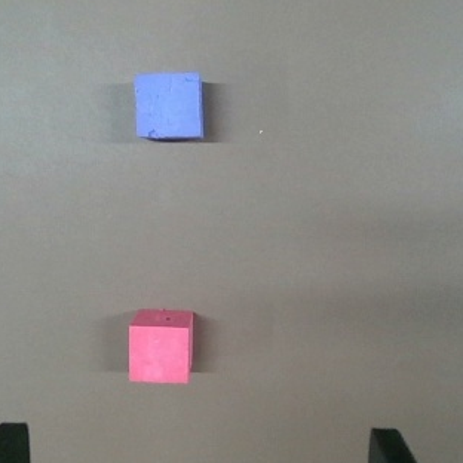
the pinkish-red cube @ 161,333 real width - 6.3 centimetres
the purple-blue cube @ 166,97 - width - 6.1 centimetres
